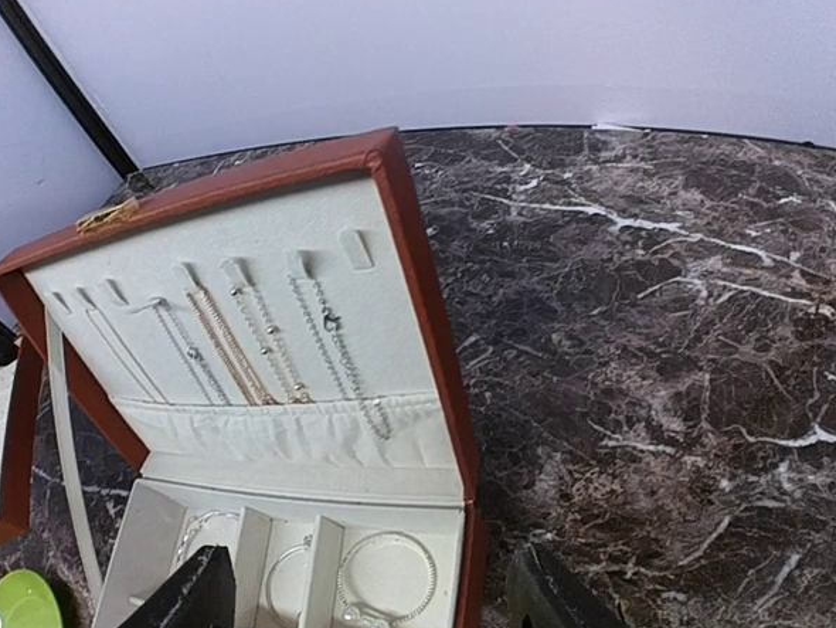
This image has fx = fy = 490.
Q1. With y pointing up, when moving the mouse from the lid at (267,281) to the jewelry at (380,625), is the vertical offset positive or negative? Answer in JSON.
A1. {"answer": "negative"}

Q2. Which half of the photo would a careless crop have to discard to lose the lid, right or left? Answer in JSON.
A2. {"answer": "left"}

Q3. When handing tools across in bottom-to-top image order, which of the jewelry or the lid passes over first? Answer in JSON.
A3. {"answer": "the jewelry"}

